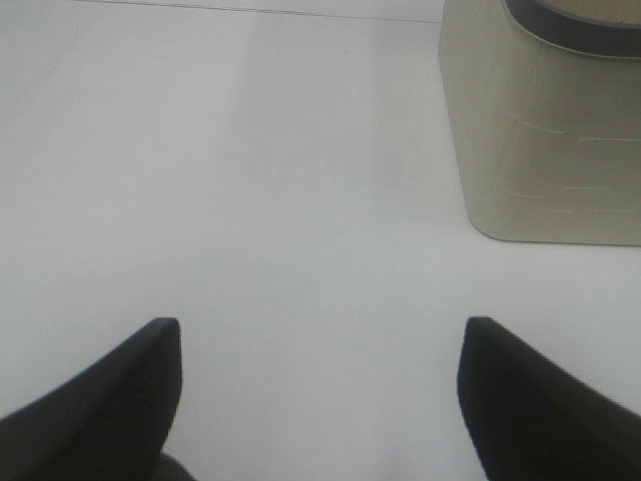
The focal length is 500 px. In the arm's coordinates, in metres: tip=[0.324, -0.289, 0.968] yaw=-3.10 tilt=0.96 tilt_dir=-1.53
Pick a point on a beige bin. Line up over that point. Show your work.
Beige bin: pixel (546, 140)
Where the gripper would land: below the image
Gap right in the image ≈ 0.159 m
Gap up in the image ≈ 0.198 m
Image right, in the arm's axes = (cos(yaw), sin(yaw)) = (cos(-3.10), sin(-3.10)) = (-0.999, -0.042)
Image up, in the arm's axes = (-sin(yaw), cos(yaw)) = (0.042, -0.999)
Move = gap right × image right + gap up × image up = 0.159 × (-0.999, -0.042) + 0.198 × (0.042, -0.999) = (-0.151, -0.204) m
Target = tip + move = (0.324, -0.289) + (-0.151, -0.204) = (0.173, -0.493) m
Distance to move = √((-0.151)² + (-0.204)²) = 0.254 m
Lined up already (within 0.02 m)? 0.254 ≥ 0.02, so no
